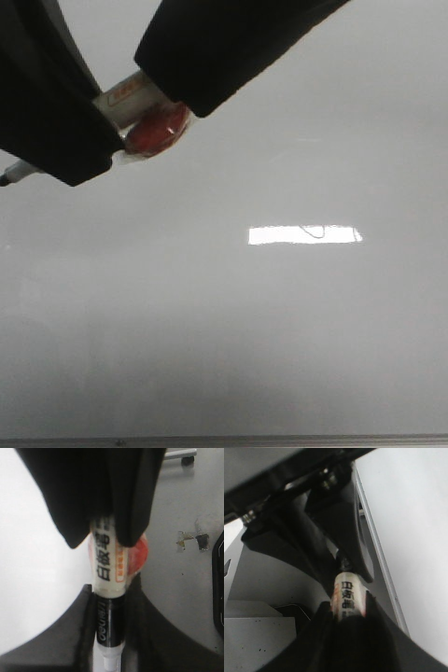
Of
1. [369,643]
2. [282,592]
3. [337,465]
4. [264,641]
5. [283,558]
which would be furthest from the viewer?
[282,592]

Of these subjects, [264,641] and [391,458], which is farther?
[264,641]

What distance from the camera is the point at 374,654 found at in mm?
70

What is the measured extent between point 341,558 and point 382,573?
1.037ft

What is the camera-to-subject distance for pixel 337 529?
12.4cm

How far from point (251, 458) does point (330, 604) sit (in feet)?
0.22

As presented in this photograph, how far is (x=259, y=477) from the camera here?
81mm

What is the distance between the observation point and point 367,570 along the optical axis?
0.501 ft

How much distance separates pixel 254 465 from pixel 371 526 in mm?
421

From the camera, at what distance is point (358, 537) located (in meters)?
0.13

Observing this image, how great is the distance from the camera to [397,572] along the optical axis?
420mm

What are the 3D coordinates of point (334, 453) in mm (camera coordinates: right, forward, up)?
(0, 80, 36)

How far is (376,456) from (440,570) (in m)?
0.28

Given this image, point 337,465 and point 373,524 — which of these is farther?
point 373,524

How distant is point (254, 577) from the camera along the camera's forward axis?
1210 mm

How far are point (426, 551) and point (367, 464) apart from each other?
25.0 centimetres

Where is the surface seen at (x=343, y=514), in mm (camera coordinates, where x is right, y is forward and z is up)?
(4, 115, 22)

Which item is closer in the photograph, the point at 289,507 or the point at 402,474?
the point at 289,507

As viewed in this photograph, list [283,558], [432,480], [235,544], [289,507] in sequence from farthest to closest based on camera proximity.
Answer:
[235,544] → [432,480] → [283,558] → [289,507]

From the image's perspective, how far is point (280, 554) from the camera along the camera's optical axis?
0.14 metres

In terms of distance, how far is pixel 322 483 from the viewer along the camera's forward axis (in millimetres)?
103

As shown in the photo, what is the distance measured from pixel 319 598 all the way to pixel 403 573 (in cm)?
78.0

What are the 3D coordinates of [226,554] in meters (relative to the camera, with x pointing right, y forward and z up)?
(-0.188, 0.417, 0.011)
